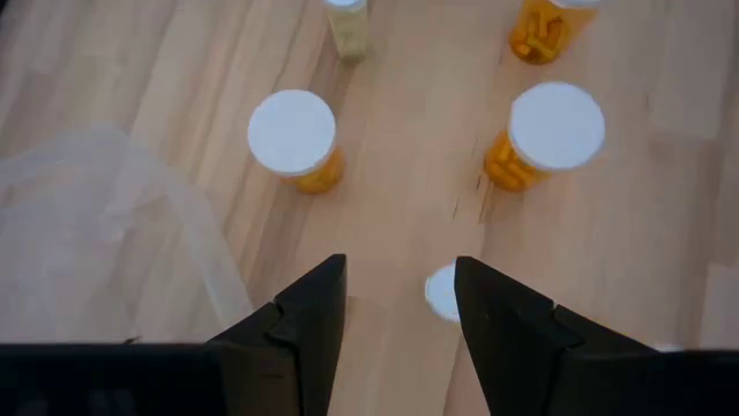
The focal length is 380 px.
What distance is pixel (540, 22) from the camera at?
About 0.216 m
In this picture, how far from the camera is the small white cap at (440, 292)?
About 0.180 m
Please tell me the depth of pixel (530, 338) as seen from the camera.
About 0.065 m
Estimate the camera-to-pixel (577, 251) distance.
About 0.236 m
